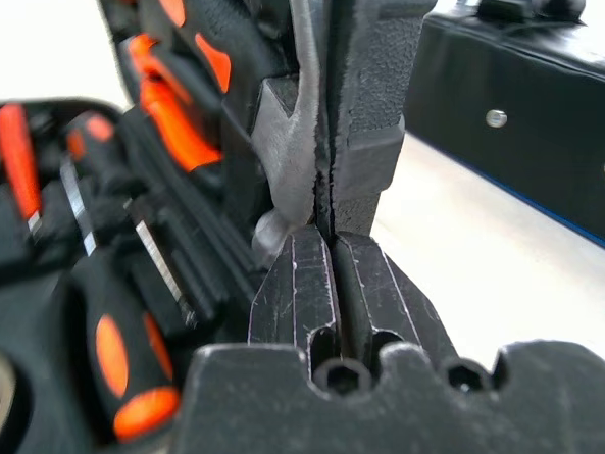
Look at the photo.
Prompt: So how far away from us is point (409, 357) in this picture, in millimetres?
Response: 51 mm

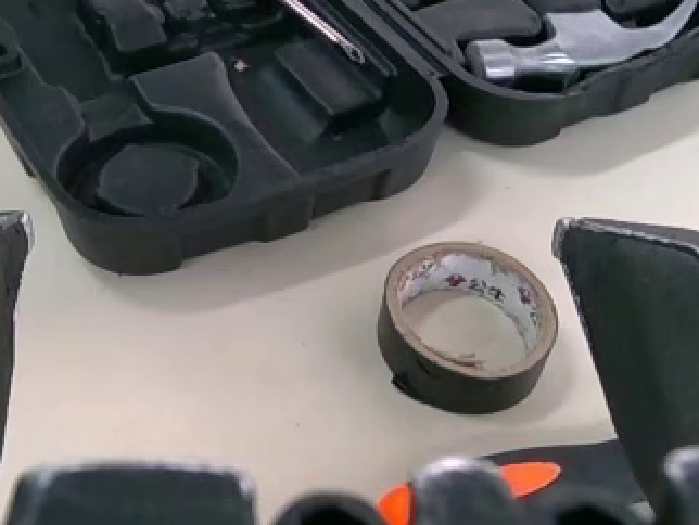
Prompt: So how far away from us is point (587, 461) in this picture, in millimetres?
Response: 197 mm

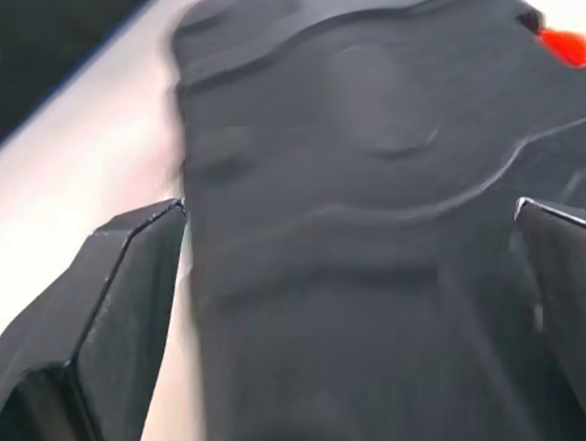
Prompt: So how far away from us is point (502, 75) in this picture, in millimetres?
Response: 153 mm

